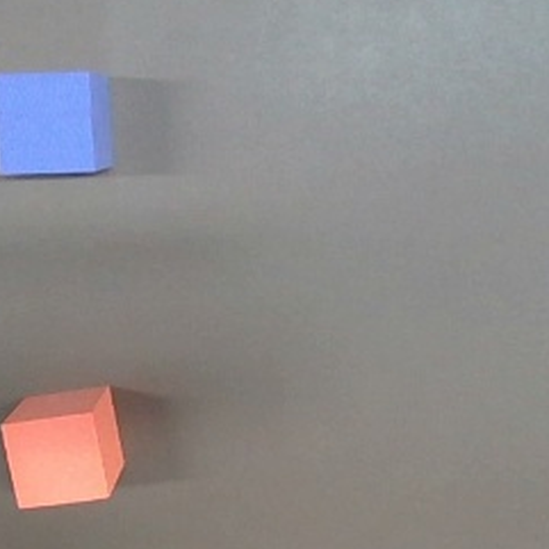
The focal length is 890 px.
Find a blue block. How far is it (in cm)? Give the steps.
Pixel: (53, 115)
Opposite edges: (50, 74), (54, 174)
Apparent span = √((54 − 50)² + (174 − 74)²) = 100 px
Real span ≈ 5.9 cm
Depth = focal length × real span / apparent span = 890 × 5.9 / 100 = 52.5 cm
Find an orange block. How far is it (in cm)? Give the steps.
Pixel: (64, 443)
Opposite edges: (7, 458), (119, 439)
Apparent span = √((119 − 7)² + (458 − 439)²) = 114 px
Real span ≈ 7.5 cm
Depth = focal length × real span / apparent span = 890 × 7.5 / 114 = 58.6 cm
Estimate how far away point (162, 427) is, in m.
0.63
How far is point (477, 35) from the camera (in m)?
0.56
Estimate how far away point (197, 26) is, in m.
0.57
